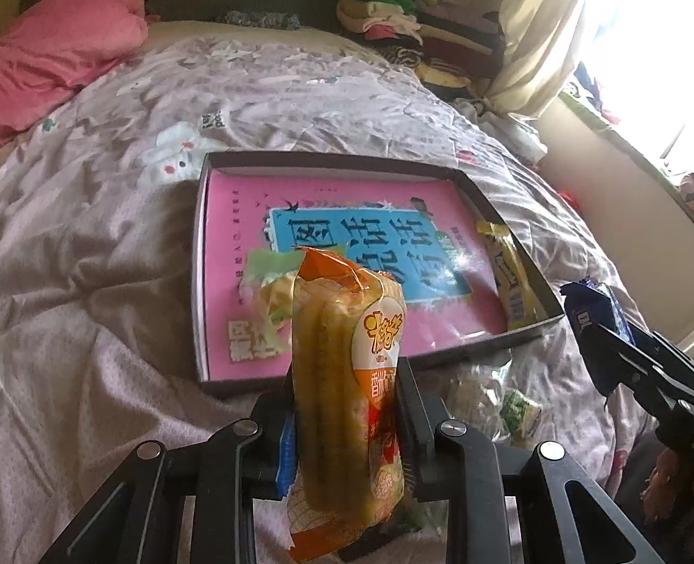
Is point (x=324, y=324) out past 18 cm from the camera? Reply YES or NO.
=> NO
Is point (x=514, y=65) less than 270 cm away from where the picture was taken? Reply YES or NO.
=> YES
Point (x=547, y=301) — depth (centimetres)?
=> 27.8 cm
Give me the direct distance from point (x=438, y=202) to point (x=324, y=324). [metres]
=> 0.315 m
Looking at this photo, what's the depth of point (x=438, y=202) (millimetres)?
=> 365 mm
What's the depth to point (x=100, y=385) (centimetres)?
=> 13.3 cm
